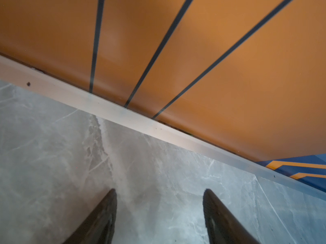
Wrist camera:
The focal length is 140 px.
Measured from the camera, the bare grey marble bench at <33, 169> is 3.3 inches away.
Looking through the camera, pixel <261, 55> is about 3.2 inches away.
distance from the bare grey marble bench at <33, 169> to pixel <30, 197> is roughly 0.6 inches
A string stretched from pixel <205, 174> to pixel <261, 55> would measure 4.5 inches.
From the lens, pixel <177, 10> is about 2.7 inches away.
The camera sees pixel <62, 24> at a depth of 3.3 inches.
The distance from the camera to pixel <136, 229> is 4.0 inches.
